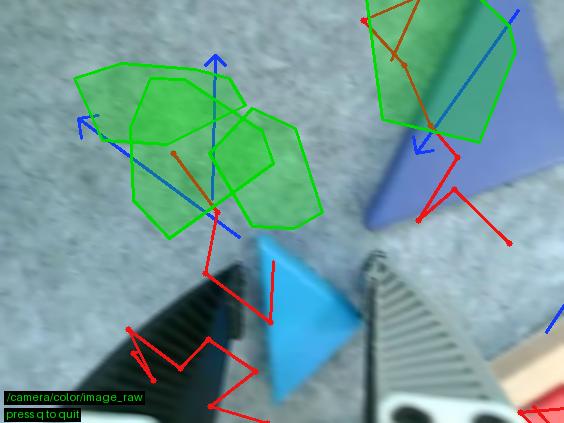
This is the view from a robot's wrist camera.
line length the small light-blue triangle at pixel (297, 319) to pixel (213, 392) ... 1.1 inches
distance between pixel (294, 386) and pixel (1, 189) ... 3.6 inches
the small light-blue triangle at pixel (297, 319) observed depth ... 4.6 inches
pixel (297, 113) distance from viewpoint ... 4.3 inches
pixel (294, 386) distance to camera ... 4.9 inches
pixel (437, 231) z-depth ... 4.7 inches
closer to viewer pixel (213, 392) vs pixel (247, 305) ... Pixel (213, 392)
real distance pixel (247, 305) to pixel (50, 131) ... 2.6 inches
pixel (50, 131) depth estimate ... 4.4 inches
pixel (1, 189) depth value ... 4.6 inches
